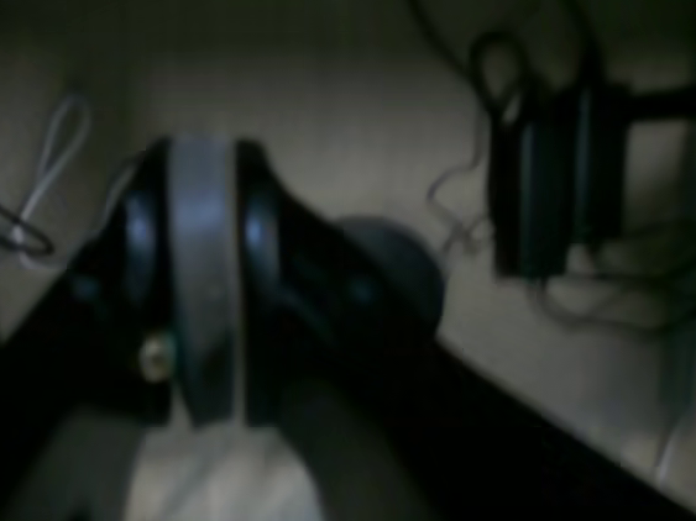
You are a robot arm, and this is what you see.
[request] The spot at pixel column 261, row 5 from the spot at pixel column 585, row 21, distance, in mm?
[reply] I get 255 millimetres.
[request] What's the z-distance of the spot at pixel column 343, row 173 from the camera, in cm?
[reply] Close to 51.2 centimetres.
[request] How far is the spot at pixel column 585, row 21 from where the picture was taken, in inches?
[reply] 21.8 inches, roughly.
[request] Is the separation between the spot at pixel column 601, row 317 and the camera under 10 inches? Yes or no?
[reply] No
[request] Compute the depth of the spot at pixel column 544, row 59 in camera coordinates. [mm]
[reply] Roughly 550 millimetres.
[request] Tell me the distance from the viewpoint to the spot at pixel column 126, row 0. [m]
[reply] Close to 0.434 metres.
